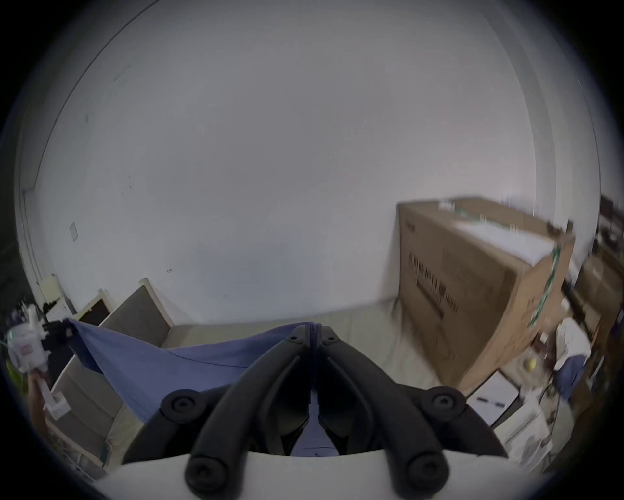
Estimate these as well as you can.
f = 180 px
What's the 3D distance the spot at (219, 257) to the spot at (184, 343) in cm?
Approximately 58.8 cm
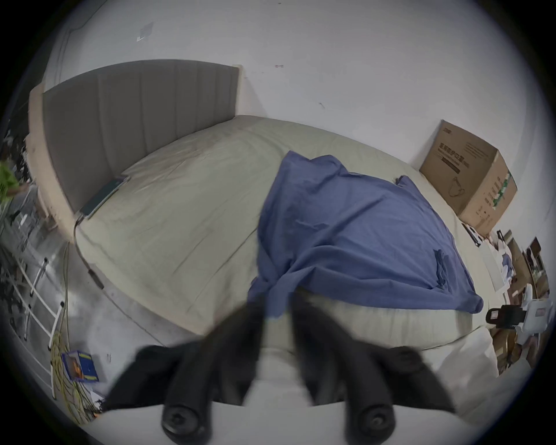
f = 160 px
What's the 3D distance the spot at (156, 247) to the spot at (371, 104) in cm?
Approximately 131.7 cm
